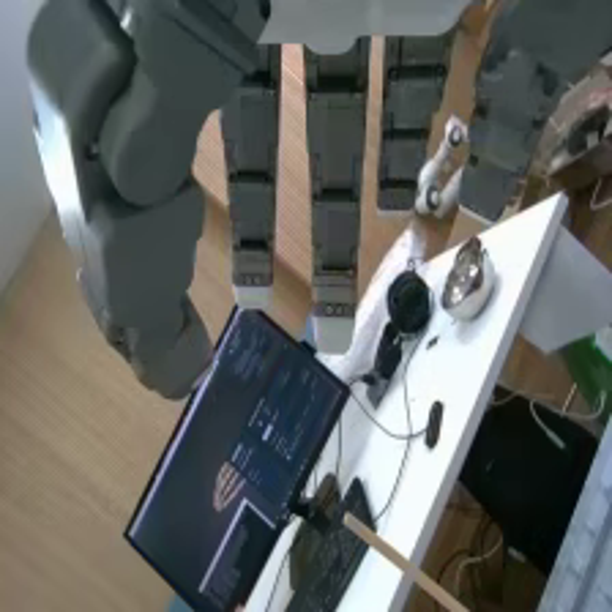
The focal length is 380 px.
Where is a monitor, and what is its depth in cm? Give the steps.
Position in the image: (239, 457)
Edges: (174, 434), (298, 497)
Size in pixels = sqrt((298 - 174)^2 + (497 - 434)^2) = 139 px
Actual size: about 32.6 cm
Depth = focal length * actual size / size in pixels = 380 * 32.6 / 139 = 89.1 cm
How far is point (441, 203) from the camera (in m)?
2.479
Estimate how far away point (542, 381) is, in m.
1.551
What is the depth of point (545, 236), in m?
0.625
